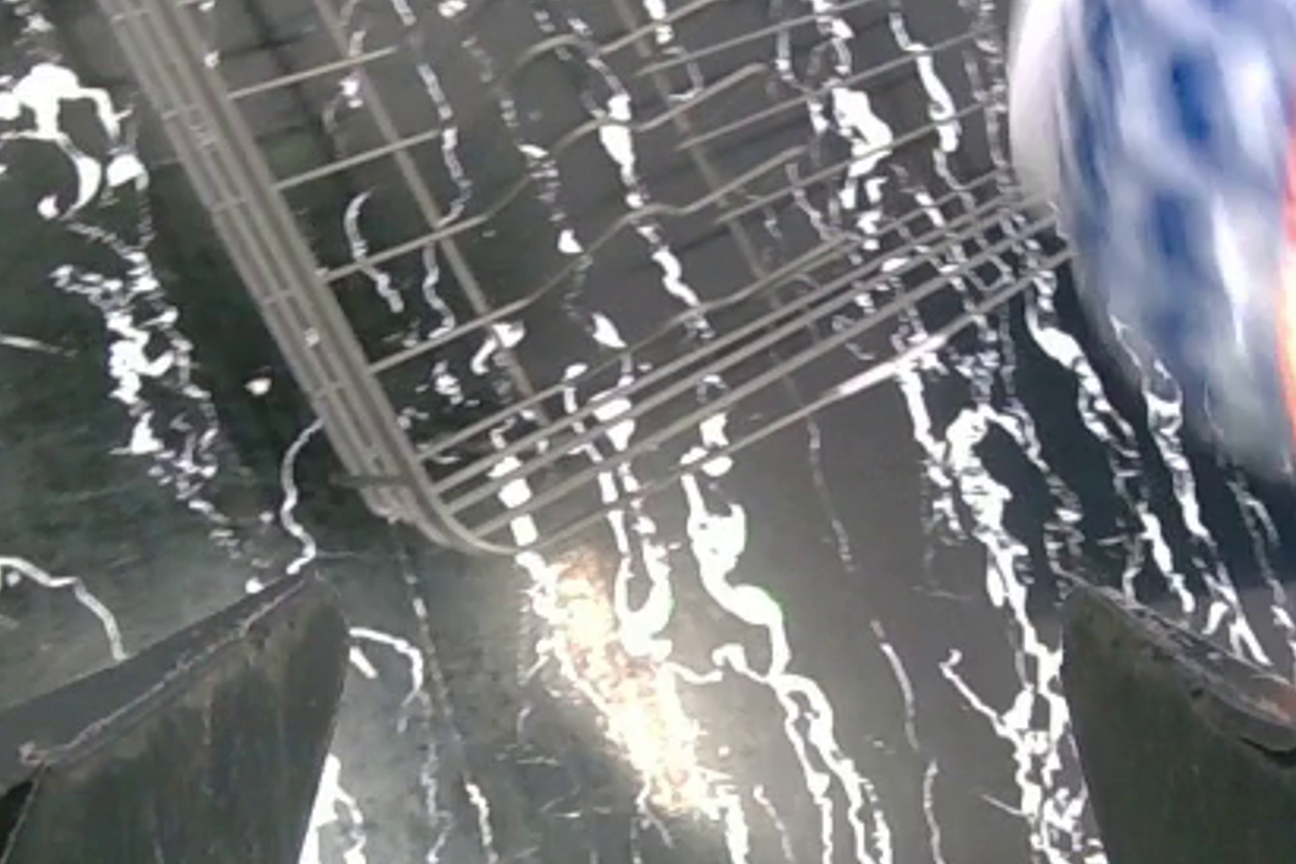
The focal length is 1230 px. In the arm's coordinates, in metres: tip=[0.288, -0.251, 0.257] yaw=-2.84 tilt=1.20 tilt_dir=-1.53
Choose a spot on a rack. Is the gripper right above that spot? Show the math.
Rack: pixel (569, 48)
Spot straight below the gripper: (235, 703)
Error right in the picture ≈ 0.092 m
Error up in the picture ≈ 0.243 m
Picture right, in the arm's axes = (cos(yaw), sin(yaw)) = (cos(-2.84), sin(-2.84)) = (-0.955, -0.297)
Picture up, in the arm's axes = (-sin(yaw), cos(yaw)) = (0.297, -0.955)
Move = error right · picture right + error up · picture up = 0.092 · (-0.955, -0.297) + 0.243 · (0.297, -0.955) = (-0.016, -0.259) m
New position = tip + move = (0.288, -0.251) + (-0.016, -0.259) = (0.272, -0.510) m
Length of the move = √((-0.016)² + (-0.259)²) = 0.259 m
Lined up (within 0.02 m)? 0.259 ≥ 0.02, so no
